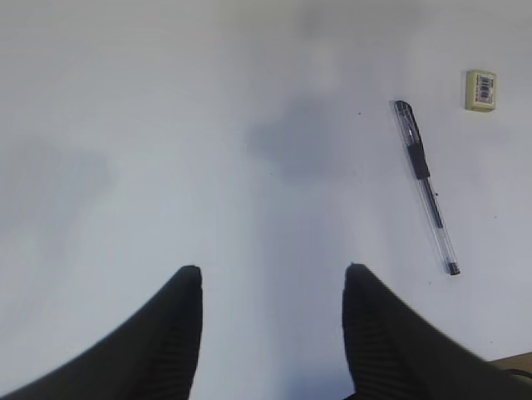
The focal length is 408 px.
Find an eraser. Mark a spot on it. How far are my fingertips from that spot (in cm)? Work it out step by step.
Where the fingertips would meet: at (273, 293), depth ≈ 12.0 cm
Eraser: at (482, 88), depth ≈ 35.4 cm
Ahead = object depth − fingertip depth = 35.4 − 12.0 = 23.4 cm
Right of the fingertips ≈ 18.3 cm
Down from the fingertips ≈ -11.5 cm
Total distance = √(ahead² + right² + down²) = √(23.4² + 18.3² + (-11.5)²) = 31.9 cm
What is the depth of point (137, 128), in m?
0.317
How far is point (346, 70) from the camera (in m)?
0.348
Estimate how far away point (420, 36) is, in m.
0.362
